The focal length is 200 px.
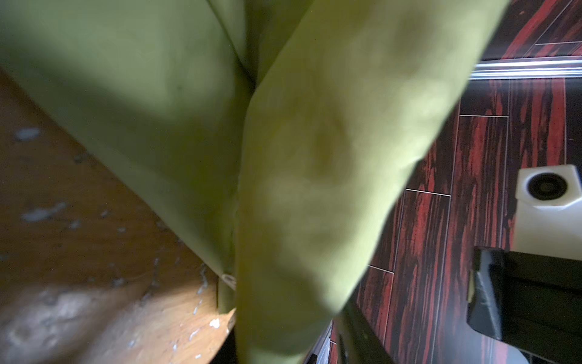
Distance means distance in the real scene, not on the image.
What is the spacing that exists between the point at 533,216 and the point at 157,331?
0.283 meters

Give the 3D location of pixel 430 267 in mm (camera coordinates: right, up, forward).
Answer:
(345, -203, 544)

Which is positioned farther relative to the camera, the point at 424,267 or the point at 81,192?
the point at 424,267

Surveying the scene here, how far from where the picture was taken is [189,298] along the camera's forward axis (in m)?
0.104

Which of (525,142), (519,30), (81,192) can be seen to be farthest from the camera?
(525,142)

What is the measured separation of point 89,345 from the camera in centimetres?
6.8

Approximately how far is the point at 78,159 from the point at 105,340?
5.9cm

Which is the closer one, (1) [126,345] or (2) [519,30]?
(1) [126,345]

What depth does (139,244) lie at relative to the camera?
78 millimetres

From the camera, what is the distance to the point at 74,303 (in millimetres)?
63

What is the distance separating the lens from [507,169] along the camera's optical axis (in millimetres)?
530

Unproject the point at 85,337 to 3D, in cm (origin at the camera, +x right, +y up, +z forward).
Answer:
(-7.0, -4.6, 6.6)

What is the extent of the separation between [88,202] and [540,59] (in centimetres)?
89.0

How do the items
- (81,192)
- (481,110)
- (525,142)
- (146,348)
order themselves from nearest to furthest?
(81,192)
(146,348)
(525,142)
(481,110)

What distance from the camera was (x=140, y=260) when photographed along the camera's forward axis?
0.080m

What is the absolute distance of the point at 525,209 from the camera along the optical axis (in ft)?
0.594

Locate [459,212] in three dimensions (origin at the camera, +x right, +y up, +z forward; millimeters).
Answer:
(426, -66, 545)

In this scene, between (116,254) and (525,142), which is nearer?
(116,254)

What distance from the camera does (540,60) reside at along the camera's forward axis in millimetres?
529

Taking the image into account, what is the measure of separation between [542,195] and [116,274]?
0.957ft

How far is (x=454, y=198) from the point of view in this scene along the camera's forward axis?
1.824ft
